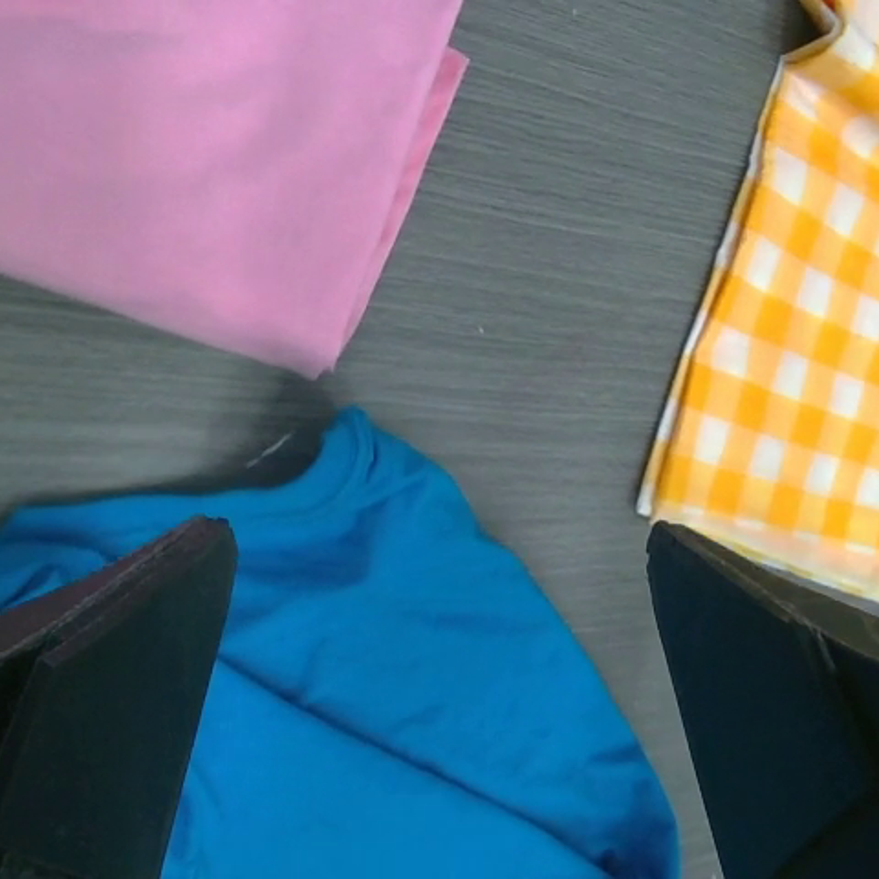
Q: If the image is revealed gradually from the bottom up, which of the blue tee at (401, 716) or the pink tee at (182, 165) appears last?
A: the pink tee
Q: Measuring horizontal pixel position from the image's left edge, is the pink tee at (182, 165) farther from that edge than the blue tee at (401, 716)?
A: no
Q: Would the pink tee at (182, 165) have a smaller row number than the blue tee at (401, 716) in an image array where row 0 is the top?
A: yes
